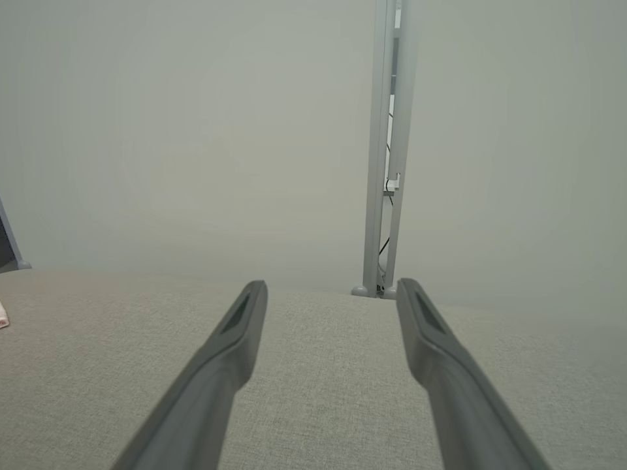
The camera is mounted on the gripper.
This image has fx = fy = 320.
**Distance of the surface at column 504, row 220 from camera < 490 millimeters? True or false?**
False.

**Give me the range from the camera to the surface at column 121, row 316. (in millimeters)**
382

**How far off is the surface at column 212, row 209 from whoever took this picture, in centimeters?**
75.1

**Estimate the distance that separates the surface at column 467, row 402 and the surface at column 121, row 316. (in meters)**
0.418

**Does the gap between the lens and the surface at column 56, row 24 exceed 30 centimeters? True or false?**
True.

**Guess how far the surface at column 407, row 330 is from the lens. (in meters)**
0.089

